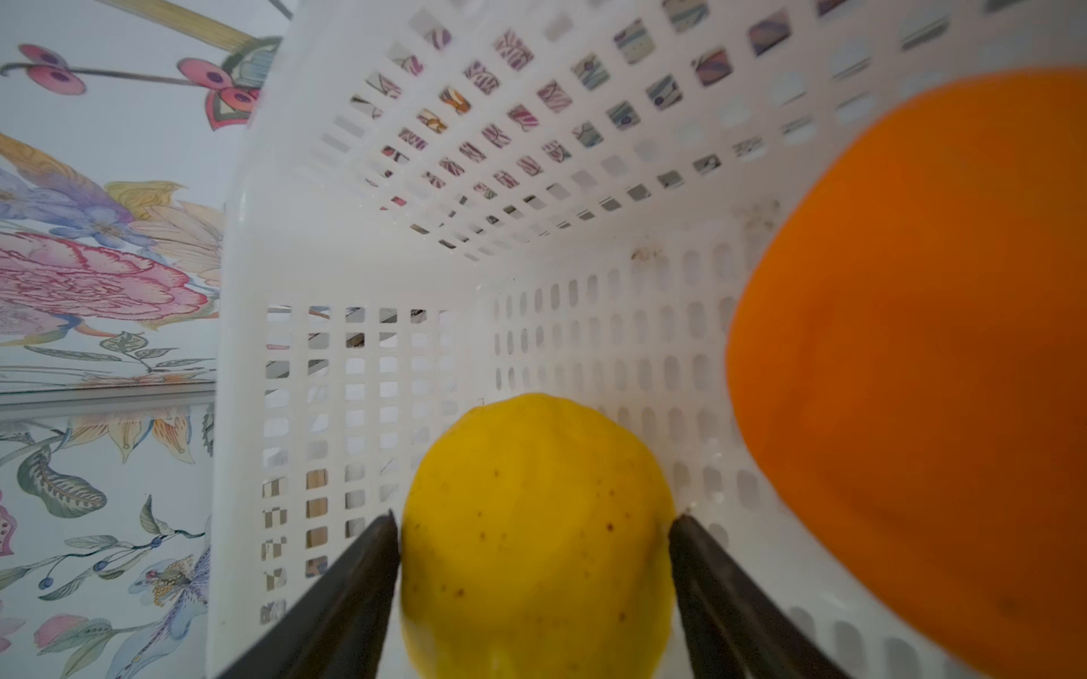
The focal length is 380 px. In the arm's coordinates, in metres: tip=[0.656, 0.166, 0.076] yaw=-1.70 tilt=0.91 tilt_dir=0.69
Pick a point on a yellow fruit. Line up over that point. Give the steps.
Yellow fruit: pixel (535, 529)
Where the gripper would land: (533, 542)
Error right in the picture: about 0.013 m
Error up in the picture: about 0.010 m
Picture right, in the arm's axes = (cos(yaw), sin(yaw)) = (cos(-1.70), sin(-1.70)) = (-0.129, -0.992)
Picture up, in the arm's axes = (-sin(yaw), cos(yaw)) = (0.992, -0.129)
Move = error right * picture right + error up * picture up = 0.013 * (-0.129, -0.992) + 0.010 * (0.992, -0.129) = (0.008, -0.014) m
New position = tip + move = (0.656, 0.166) + (0.008, -0.014) = (0.664, 0.152) m
Length of the move = sqrt(0.008^2 + (-0.014)^2) = 0.016 m
Lined up before the move (within 0.02 m)? 0.016 < 0.02, so yes
